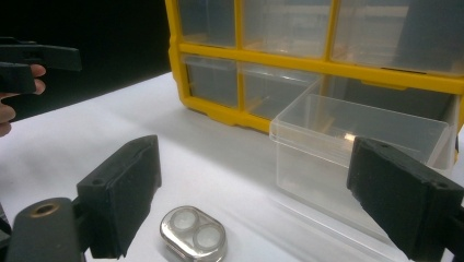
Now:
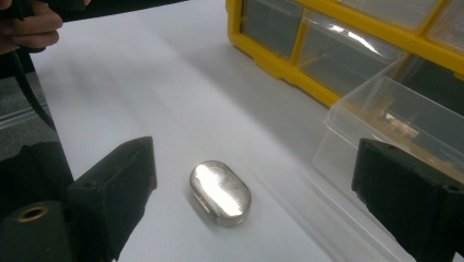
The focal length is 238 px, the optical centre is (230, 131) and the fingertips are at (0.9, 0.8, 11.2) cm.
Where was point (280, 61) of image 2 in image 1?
[230, 110]
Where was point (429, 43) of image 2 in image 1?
[334, 63]
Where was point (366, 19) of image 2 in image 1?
[284, 58]
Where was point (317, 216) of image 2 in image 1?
[296, 235]
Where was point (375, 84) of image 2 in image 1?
[307, 102]
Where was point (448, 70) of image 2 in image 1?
[356, 80]
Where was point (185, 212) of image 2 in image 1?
out of view
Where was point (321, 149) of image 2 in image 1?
[279, 168]
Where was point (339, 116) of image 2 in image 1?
[283, 129]
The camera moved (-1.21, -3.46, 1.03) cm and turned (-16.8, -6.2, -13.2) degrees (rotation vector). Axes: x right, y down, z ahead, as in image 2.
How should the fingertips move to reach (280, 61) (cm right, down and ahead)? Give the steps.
In image 1: (230, 110)
Lens distortion: small
With the camera's turn undone = (230, 110) rotated by (16.8, 6.2, 13.2) degrees = (270, 40)
Parallax in y = 40 - 61 = -21 px
Pixels from centre = 40 - 131 = -91 px
Depth = (focal length * move down - pixels from centre * move ahead) / parallax = (238 * (-3.46) - (-91) * 1.03) / (-21) = (-823.48 - (-93.73)) / (-21) = -729.75 / (-21) = 34.8 cm
Right of the camera = (x - centre x) * depth / focal length = (280 - 230) * 34.8 / 238 = 7.3 cm
Down from the camera = (y - centre y) * depth / focal length = (61 - 131) * 34.8 / 238 = -10.2 cm
From the fingertips = (right, down, depth) - fingertips = (7.3, -10.2, 34.8) - (0.9, 0.8, 11.2) = (6.4, -11.0, 23.6) cm
Between the fingers? no
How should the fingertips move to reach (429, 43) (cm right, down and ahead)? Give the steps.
In image 1: (334, 63)
Lens distortion: small
With the camera's turn undone = (334, 63) rotated by (16.8, 6.2, 13.2) degrees = (407, 7)
Parallax in y = 7 - 43 = -36 px
Pixels from centre = 7 - 131 = -124 px
Depth = (focal length * move down - pixels from centre * move ahead) / parallax = (238 * (-3.46) - (-124) * 1.03) / (-36) = (-823.48 - (-127.72)) / (-36) = -695.76 / (-36) = 19.3 cm
Right of the camera ~ 16.3 cm
Down from the camera ~ -7.3 cm
From the fingertips = (right, down, depth) - fingertips = (16.3, -7.3, 19.3) - (0.9, 0.8, 11.2) = (15.4, -8.1, 8.1) cm
Between the fingers? no
